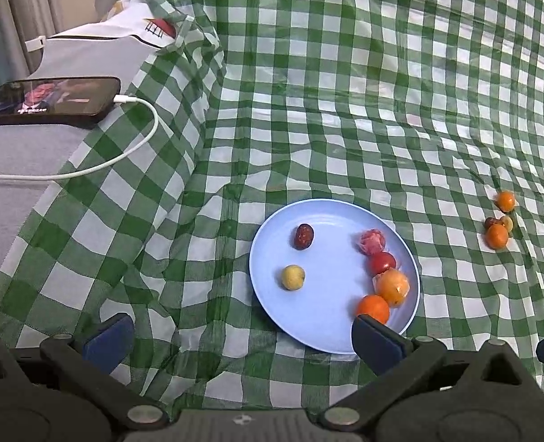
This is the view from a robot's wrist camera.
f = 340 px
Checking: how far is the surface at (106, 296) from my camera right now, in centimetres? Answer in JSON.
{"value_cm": 22.3}
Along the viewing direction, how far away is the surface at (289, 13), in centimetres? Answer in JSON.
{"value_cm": 54.3}
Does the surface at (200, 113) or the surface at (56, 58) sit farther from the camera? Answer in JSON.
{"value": "surface at (200, 113)"}
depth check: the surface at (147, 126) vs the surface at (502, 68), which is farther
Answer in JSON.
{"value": "surface at (502, 68)"}
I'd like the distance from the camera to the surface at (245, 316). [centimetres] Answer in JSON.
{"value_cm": 31.9}
